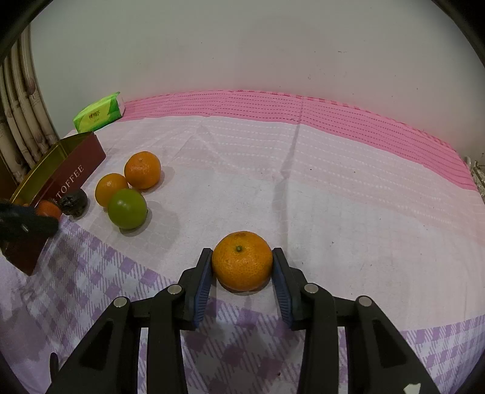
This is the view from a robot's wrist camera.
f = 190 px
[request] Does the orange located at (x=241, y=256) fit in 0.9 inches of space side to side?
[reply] No
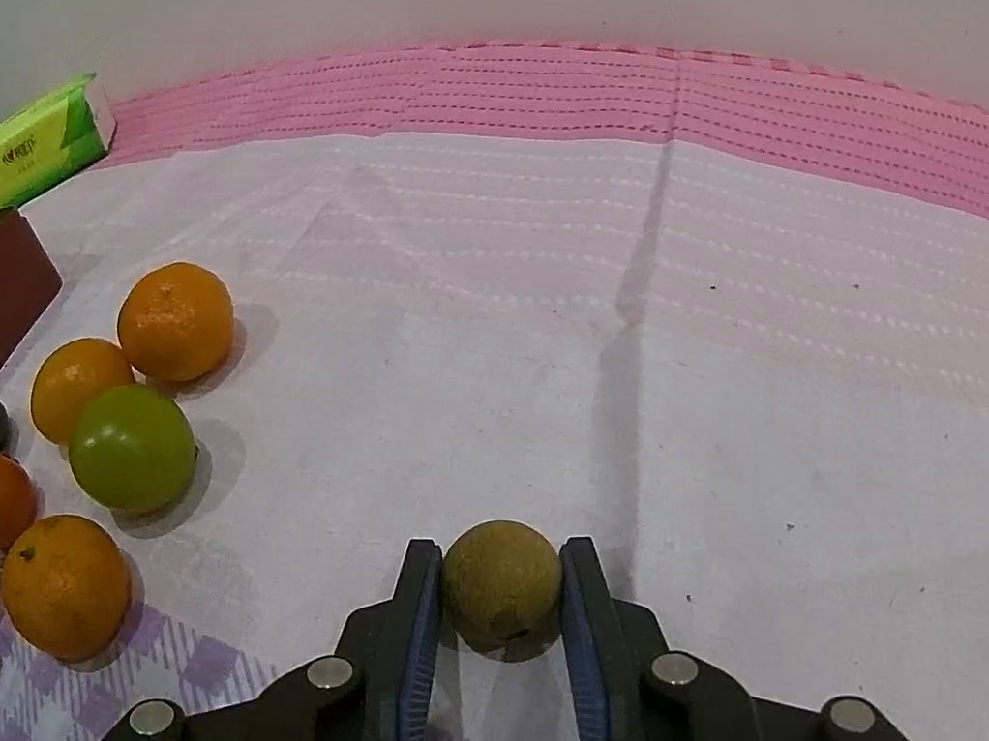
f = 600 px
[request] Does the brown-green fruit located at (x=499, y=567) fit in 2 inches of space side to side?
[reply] Yes
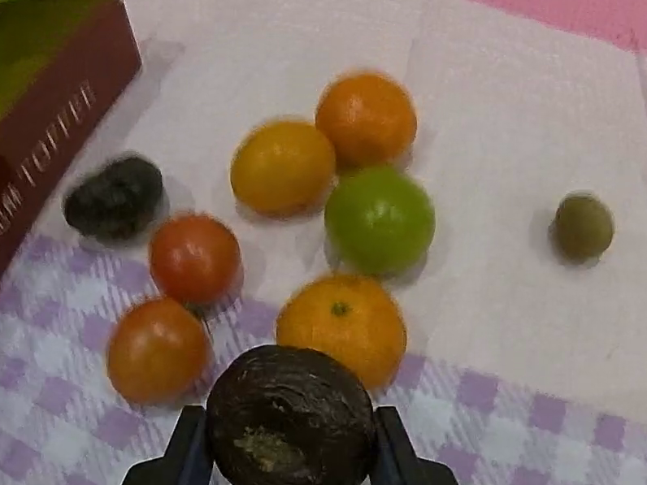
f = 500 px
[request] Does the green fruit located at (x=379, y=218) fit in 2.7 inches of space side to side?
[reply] Yes
